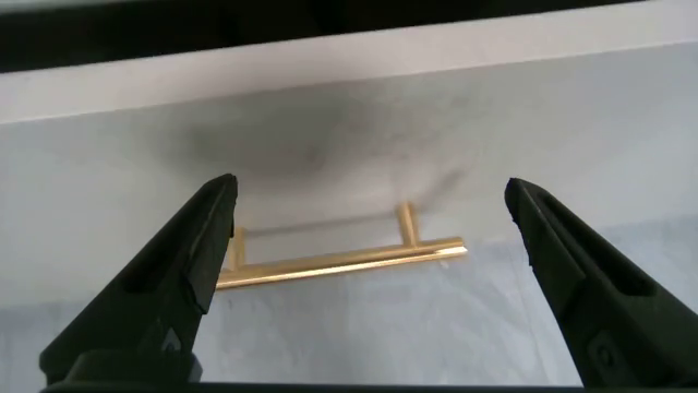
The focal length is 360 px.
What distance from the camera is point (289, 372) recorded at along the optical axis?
1.863 feet

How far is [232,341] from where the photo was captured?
55.9 cm

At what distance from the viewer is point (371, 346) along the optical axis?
55.9cm

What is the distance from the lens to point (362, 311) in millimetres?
564

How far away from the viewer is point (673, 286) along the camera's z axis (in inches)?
24.70

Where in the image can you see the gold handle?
(339, 262)

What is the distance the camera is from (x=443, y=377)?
0.585m
